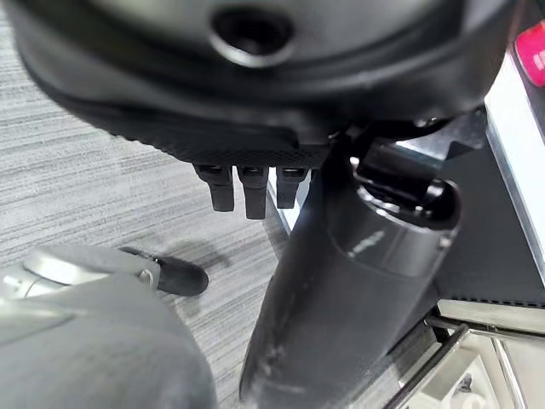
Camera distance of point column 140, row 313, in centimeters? 19.3 centimeters
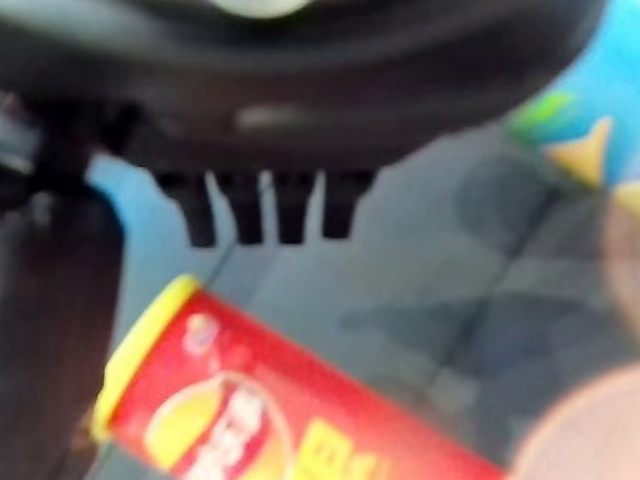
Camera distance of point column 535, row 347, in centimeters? 31.3 centimeters
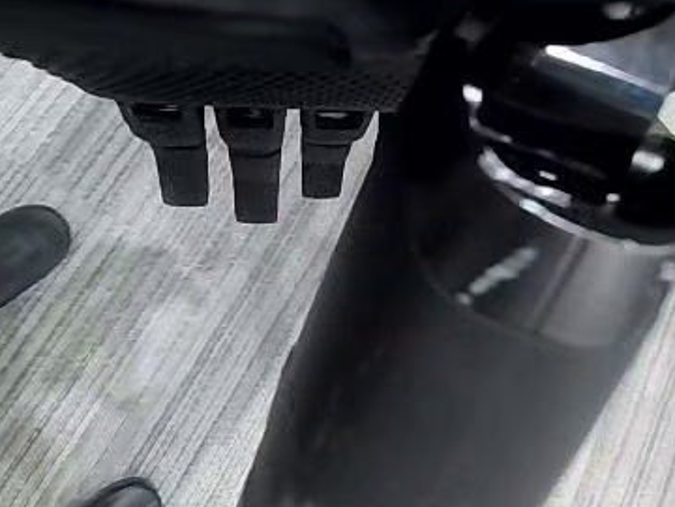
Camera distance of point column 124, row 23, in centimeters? 6.0 centimeters
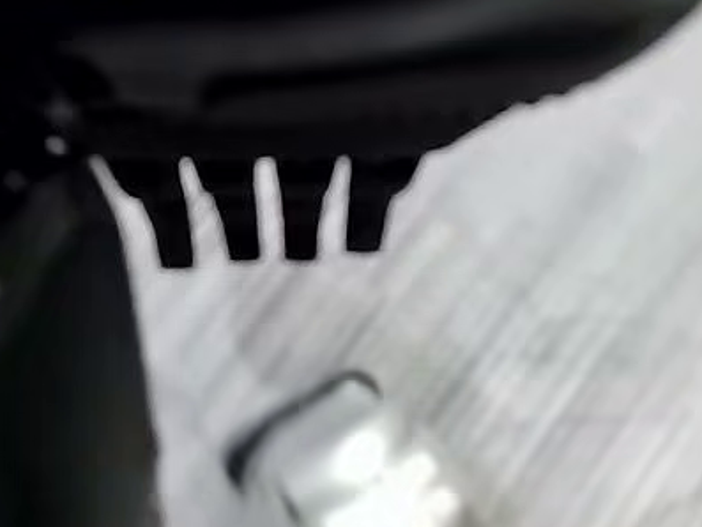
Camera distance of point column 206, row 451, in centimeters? 56.3 centimeters
